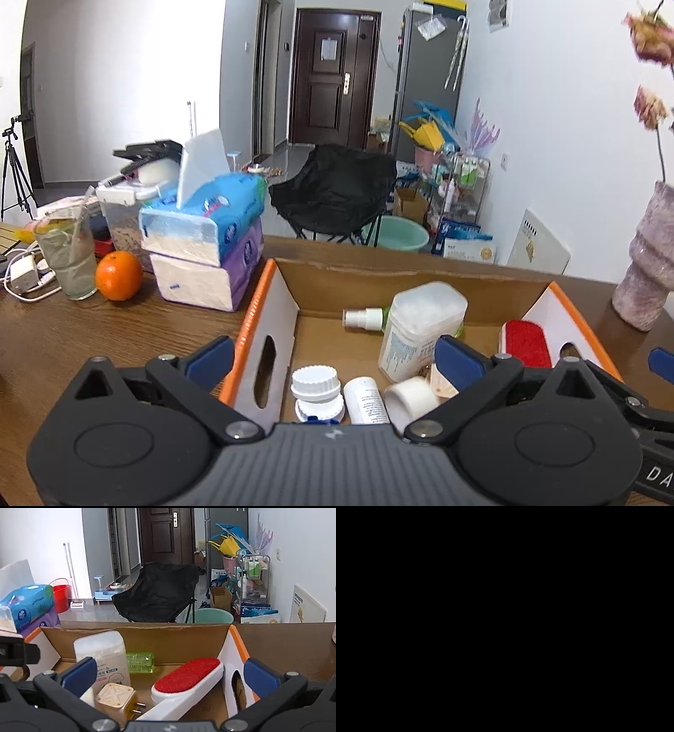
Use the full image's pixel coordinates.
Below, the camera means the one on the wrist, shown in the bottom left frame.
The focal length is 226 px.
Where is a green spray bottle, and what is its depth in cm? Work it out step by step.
Pixel: (140, 663)
Opposite edges: (140, 652), (141, 673)
Apparent size = sqrt((141 - 140)^2 + (673 - 652)^2) = 21 px
Actual size: about 3.2 cm
Depth = focal length * actual size / apparent size = 226 * 3.2 / 21 = 34.4 cm
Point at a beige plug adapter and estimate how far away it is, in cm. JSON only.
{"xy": [114, 697], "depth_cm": 24.7}
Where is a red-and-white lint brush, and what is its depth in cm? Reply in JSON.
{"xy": [189, 679], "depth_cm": 25.1}
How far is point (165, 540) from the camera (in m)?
4.582
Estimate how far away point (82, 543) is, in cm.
252.8
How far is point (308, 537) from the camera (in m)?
1.054
